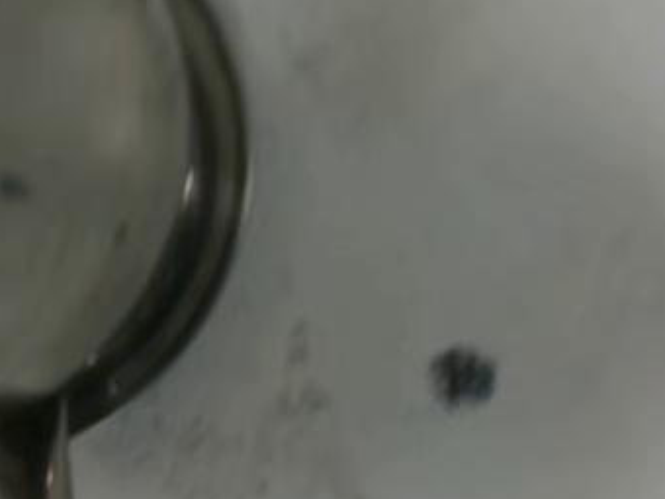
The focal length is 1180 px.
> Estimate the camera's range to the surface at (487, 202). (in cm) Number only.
17.9
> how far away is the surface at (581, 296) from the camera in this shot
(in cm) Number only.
17.7
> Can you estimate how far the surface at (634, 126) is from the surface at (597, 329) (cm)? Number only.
3.0
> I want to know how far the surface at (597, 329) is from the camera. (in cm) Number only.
17.6
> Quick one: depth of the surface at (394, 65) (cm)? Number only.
18.2
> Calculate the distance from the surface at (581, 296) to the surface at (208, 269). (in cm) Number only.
5.6
